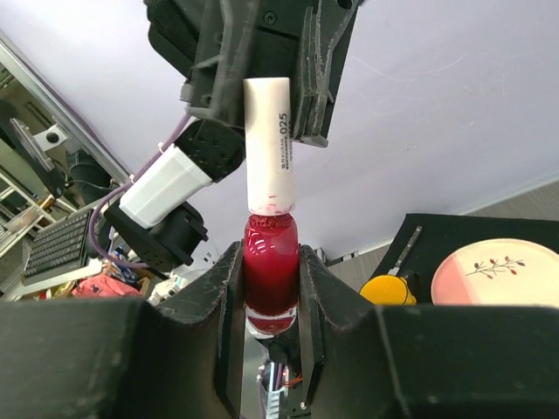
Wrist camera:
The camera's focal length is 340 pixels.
Measured across, the small red polish bottle at pixel (x=271, y=257) comes to 1.6 cm.
The real-world width of the tall white cap at pixel (x=271, y=183) is close to 1.5 cm.
Along its longest axis, the tall white cap at pixel (x=271, y=183) measures 4.4 cm.
Judging from the image, the small red polish bottle at pixel (x=271, y=257) is about 9.3 cm long.
